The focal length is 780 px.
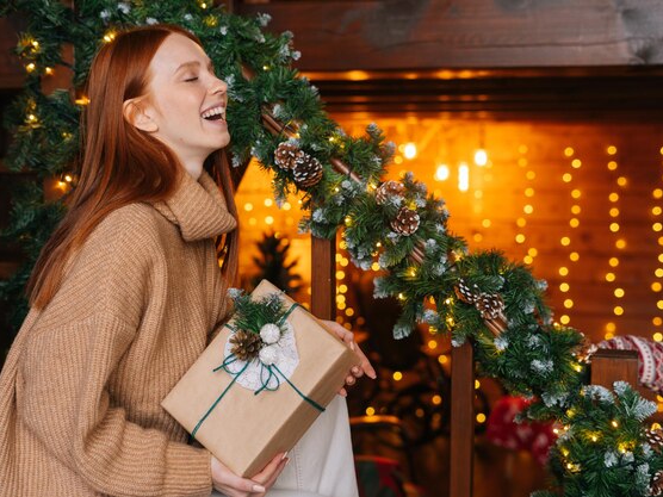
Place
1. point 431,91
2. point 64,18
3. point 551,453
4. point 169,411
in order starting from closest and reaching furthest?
point 169,411
point 551,453
point 64,18
point 431,91

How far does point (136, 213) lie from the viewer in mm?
1316

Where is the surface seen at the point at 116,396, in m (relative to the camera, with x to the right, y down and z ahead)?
(-0.36, 0.25, 1.30)

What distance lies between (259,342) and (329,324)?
32cm

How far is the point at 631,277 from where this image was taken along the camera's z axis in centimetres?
468

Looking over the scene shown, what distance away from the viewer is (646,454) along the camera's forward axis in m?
1.46

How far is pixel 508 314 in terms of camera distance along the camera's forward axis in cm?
160

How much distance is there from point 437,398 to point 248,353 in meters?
3.51

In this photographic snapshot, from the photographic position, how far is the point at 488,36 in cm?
238

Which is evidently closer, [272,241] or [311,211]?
[311,211]

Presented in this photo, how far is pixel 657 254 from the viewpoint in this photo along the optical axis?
462 cm

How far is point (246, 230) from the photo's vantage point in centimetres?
537

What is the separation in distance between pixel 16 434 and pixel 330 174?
799mm

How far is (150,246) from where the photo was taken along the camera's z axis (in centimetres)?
129

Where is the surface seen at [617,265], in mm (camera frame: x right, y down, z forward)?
(1705, 100, 4681)

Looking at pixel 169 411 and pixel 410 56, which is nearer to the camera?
pixel 169 411

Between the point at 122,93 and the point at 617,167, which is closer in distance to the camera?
the point at 122,93

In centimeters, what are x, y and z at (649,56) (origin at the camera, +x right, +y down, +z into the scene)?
(93, -56, 228)

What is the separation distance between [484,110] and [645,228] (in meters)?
1.48

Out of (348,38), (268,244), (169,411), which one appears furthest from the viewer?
(268,244)

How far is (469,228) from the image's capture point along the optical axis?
16.0ft

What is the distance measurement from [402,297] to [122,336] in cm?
66

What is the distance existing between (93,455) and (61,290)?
0.27m
